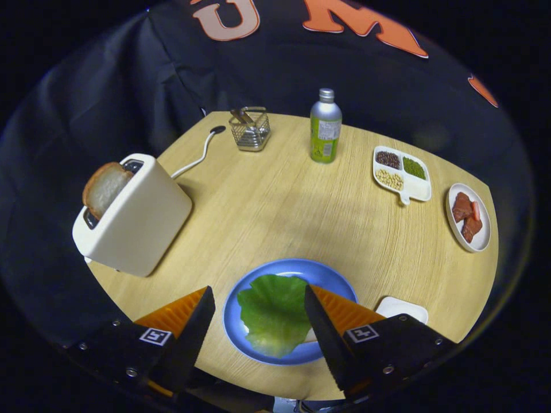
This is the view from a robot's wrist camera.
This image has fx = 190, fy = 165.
<question>What's the camera depth reading for the toaster at (x=133, y=220) in millimetres?</question>
<answer>237</answer>
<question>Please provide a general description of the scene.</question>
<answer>A gripper with black and orange fingers is positioned over a light wooden table, close to a blue plate bearing a green leaf. A white toaster holding bread stands on the left, while a wire basket, a bottle with a green label, a divided white dish and a dish of reddish-brown food are arranged farther away. Dark fabric with large orange letters forms the background.</answer>
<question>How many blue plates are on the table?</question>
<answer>One.</answer>
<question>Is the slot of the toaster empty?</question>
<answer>No, it holds bread.</answer>
